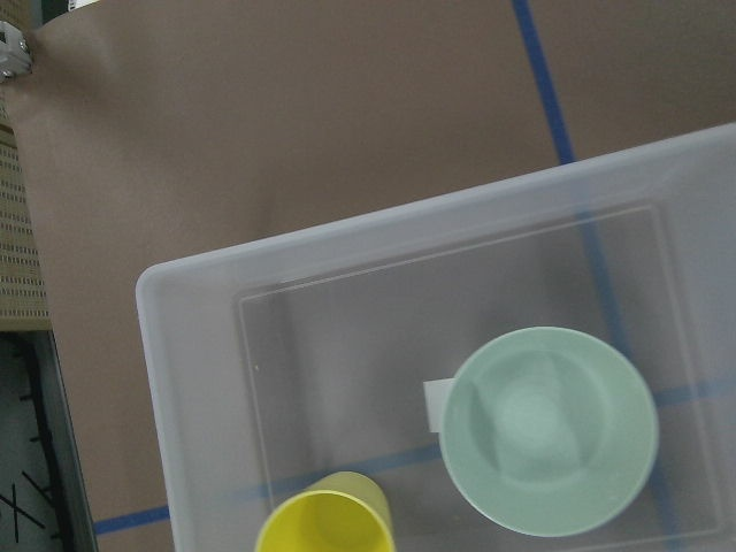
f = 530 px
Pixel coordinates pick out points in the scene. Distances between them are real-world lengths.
| range point <66, 351> to point <106, 54> | 256 millimeters |
| point <685, 321> camera distance | 375 millimeters |
| distance between point <193, 224> and point <177, 116> | 93 millimeters |
| distance from point <685, 321> to point <720, 20> | 222 millimeters |
| camera range to point <309, 194> | 426 millimeters |
| camera depth of point <66, 351> | 448 millimeters |
| sensor-to-point <193, 224> distance | 439 millimeters |
